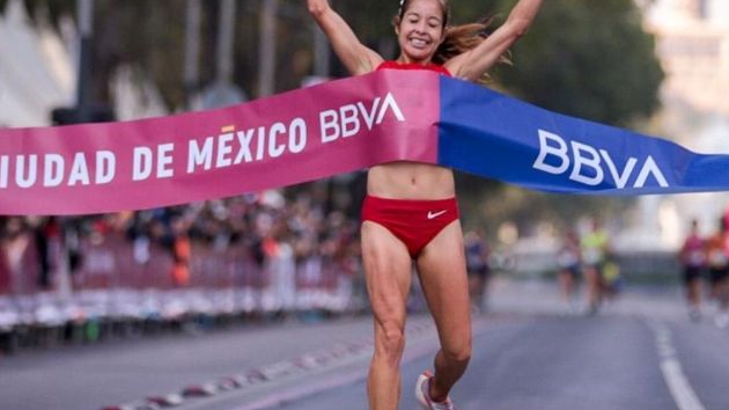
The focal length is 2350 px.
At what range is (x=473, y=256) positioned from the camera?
52.3m

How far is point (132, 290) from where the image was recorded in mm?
29774

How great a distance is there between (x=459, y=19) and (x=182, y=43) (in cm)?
1498

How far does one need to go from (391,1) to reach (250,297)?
14.8 metres

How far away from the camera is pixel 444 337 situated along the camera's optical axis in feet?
33.6

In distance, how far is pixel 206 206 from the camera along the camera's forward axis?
3414 centimetres

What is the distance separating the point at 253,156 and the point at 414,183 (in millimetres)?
1115

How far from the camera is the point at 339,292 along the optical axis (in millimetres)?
45756

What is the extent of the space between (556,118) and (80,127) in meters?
2.24

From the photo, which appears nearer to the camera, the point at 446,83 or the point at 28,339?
the point at 446,83

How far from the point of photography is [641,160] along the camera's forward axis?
438 inches

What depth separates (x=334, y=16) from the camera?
34.2 feet

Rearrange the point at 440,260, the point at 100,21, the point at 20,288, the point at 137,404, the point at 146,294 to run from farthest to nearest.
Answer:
the point at 100,21, the point at 146,294, the point at 20,288, the point at 137,404, the point at 440,260

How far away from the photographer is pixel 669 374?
2018 centimetres

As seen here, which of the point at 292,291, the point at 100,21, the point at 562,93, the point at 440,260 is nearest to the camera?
the point at 440,260

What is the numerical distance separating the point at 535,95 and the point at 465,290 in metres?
66.5

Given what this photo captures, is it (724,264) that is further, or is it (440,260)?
(724,264)

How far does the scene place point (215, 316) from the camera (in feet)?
114

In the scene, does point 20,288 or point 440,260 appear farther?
point 20,288

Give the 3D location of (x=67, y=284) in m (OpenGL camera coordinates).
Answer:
(-3.36, -0.90, -26.70)

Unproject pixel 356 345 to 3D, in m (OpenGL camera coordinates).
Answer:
(-0.09, -1.63, -27.40)

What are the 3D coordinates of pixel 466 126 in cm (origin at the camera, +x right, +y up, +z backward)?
(46, 35, -1052)

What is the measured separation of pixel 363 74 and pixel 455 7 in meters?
38.1
